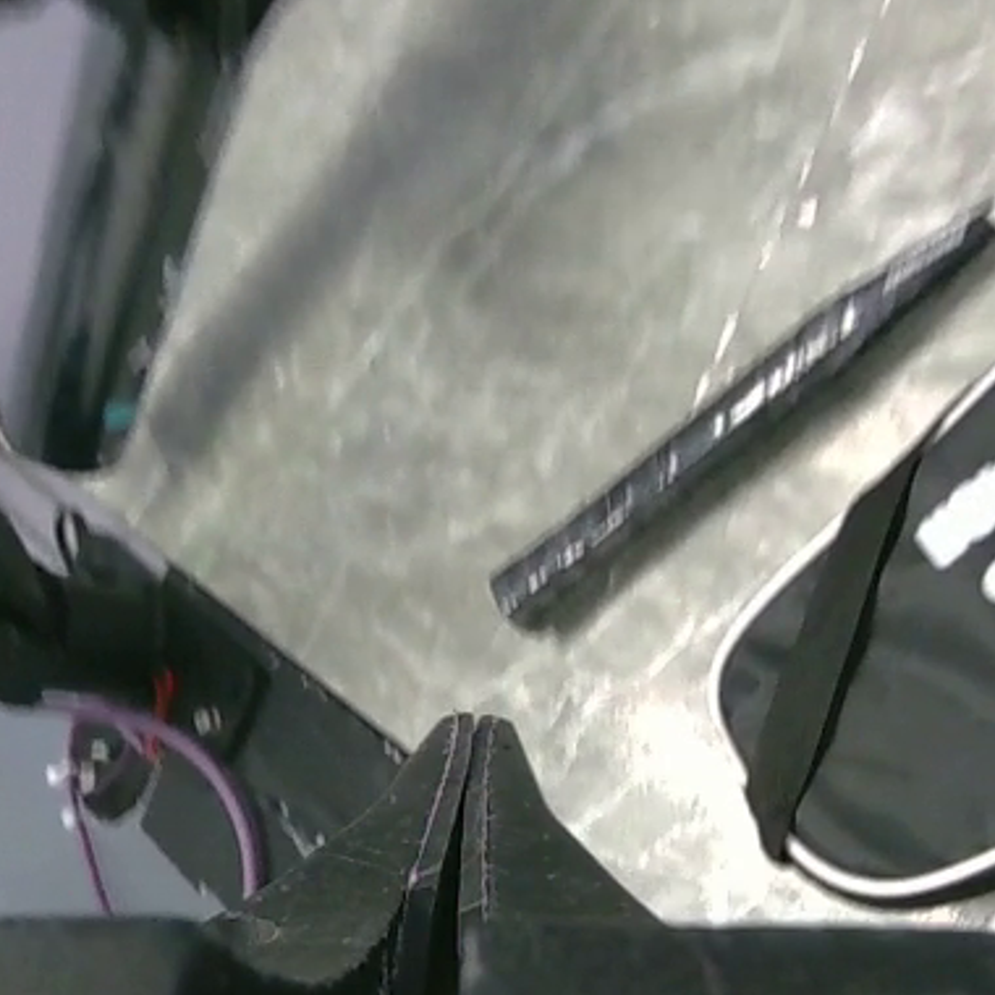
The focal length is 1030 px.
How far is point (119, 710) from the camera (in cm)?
54.2
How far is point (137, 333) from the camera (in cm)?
51.6
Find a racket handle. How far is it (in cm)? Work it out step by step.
Location: (862, 315)
Edge pixels: (501, 611), (986, 212)
Apparent size = √((986 - 501)² + (611 - 212)²) = 628 px
True size ≈ 20.7 cm
Distance = focal length · true size / apparent size = 1030 · 20.7 / 628 = 34.0 cm
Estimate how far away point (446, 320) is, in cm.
46.8
